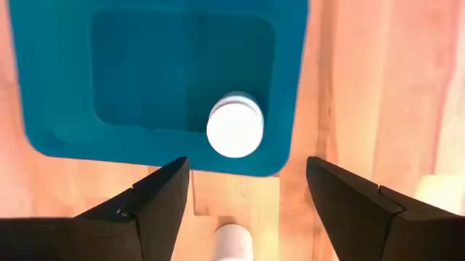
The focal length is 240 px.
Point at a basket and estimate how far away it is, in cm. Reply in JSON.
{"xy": [144, 80], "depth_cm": 21.8}
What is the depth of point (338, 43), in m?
0.202
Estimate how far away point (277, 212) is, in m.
0.241
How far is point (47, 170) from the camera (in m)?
0.245
